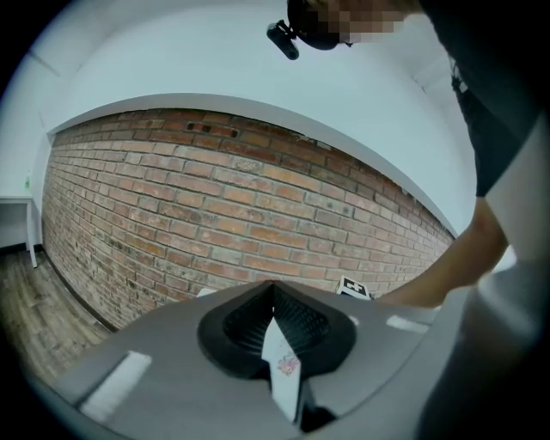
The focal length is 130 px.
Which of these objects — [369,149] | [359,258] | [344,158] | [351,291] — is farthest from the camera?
[359,258]

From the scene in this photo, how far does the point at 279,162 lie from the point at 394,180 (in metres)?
0.60

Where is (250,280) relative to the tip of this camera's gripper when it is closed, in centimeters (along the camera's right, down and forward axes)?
(-10.7, 19.1, 38.2)

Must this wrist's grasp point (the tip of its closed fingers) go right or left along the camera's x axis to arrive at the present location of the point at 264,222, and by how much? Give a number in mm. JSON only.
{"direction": "left", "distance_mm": 49}

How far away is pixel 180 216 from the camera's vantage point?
435 mm

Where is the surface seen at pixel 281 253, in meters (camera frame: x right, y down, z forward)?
(0.025, 0.135, 0.504)

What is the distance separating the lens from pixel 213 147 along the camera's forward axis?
0.44 metres

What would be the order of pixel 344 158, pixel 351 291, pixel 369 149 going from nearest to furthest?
pixel 351 291 → pixel 369 149 → pixel 344 158

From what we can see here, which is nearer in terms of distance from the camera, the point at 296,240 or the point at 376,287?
the point at 296,240

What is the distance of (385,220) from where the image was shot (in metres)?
0.58

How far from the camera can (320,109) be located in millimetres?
344

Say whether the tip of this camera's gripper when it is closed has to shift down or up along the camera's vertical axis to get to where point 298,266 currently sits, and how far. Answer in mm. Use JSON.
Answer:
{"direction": "down", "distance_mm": 142}

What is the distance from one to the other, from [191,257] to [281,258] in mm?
360

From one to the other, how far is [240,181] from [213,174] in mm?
105

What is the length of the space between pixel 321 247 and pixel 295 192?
0.26 m

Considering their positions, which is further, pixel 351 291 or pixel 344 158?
pixel 344 158

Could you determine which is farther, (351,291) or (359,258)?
(359,258)

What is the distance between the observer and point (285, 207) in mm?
494

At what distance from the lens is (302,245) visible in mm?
515

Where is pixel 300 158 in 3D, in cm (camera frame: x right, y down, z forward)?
(10.1, -24.8, 49.0)

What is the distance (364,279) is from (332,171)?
589 millimetres

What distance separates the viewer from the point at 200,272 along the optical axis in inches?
18.11

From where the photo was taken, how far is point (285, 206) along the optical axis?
0.49 metres

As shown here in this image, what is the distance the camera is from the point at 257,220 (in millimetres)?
481

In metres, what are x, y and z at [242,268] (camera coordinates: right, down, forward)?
(-0.127, 0.191, 0.485)

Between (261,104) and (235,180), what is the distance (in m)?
0.27

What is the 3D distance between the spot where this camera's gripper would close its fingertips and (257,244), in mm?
387
